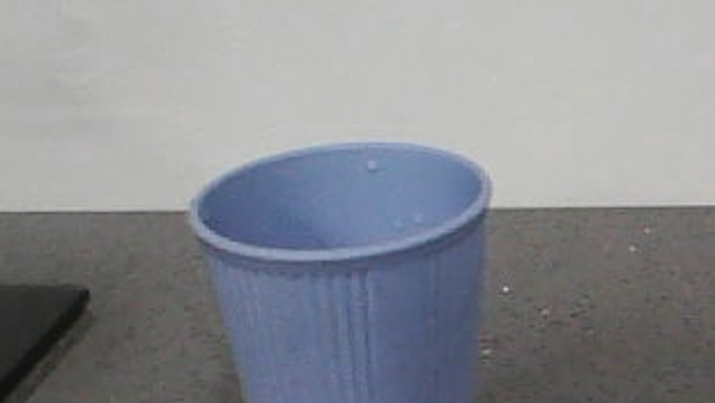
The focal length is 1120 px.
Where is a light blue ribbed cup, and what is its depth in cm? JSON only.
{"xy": [385, 337], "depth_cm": 28.2}
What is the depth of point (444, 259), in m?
0.282
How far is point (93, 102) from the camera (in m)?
0.566
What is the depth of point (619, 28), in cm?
52.5
